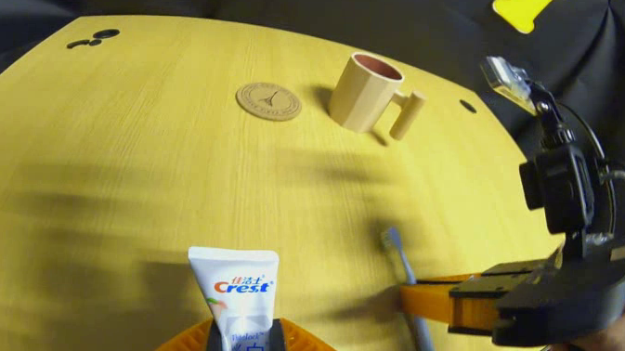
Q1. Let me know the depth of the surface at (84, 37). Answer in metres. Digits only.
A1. 0.37

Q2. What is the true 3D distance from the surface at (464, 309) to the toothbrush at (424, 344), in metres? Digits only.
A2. 0.09

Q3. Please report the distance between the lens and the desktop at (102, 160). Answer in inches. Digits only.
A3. 9

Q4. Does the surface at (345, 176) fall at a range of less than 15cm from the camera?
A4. no

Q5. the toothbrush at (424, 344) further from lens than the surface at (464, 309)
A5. yes

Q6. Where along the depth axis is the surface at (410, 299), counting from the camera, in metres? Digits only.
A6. 0.23

